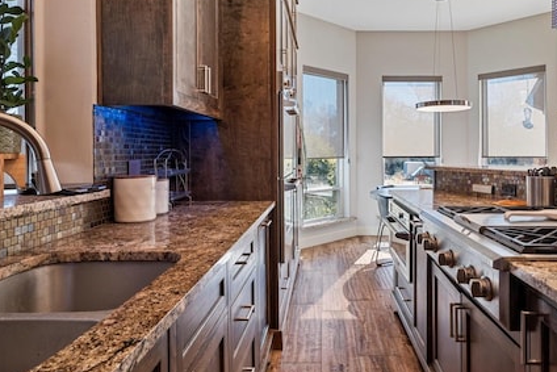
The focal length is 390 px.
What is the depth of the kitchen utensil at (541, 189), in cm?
205.3
